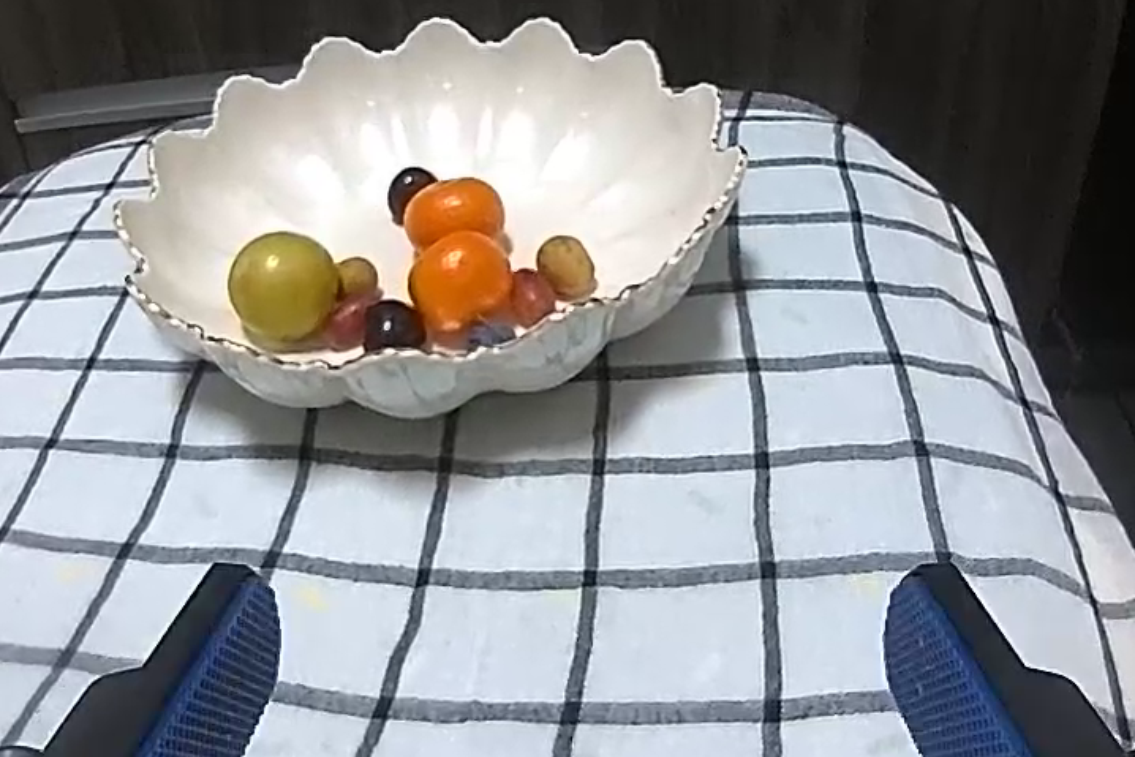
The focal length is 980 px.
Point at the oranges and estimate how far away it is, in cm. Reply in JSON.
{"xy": [460, 275], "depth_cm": 40.4}
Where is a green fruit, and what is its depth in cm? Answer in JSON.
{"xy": [282, 283], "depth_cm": 39.6}
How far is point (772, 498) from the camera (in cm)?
35.0
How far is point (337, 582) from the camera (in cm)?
33.1
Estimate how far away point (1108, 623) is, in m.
0.291
